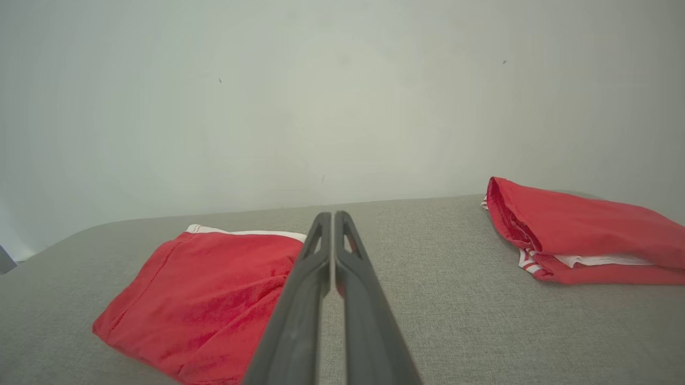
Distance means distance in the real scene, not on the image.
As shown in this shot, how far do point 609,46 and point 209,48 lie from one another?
75.5 cm

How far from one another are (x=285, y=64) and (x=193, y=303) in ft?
1.582

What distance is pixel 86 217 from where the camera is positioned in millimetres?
777

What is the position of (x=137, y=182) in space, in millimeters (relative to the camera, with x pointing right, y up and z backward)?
(-555, 82, -692)

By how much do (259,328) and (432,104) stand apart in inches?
19.76

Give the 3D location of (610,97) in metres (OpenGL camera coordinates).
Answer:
(0.500, 0.217, -0.465)

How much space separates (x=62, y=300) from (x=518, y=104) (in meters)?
0.791

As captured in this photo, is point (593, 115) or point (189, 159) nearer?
point (593, 115)

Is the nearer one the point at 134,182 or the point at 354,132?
the point at 354,132

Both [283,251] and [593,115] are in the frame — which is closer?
[283,251]

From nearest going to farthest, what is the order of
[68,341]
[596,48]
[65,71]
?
[68,341], [596,48], [65,71]

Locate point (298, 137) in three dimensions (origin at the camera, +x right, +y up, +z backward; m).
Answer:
(-0.101, 0.168, -0.584)

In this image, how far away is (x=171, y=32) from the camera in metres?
0.525

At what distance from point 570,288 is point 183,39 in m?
0.752

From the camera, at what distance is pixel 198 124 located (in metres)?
0.601

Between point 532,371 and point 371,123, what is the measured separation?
0.483m

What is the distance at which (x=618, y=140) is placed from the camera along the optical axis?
0.493 m

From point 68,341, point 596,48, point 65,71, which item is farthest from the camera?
point 65,71

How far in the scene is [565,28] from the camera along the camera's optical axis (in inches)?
17.17

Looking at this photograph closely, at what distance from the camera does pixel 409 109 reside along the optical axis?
0.530m

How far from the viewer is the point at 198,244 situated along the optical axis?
11.25 inches

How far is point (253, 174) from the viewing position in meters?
0.637

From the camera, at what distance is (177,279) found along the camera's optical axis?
0.829 feet
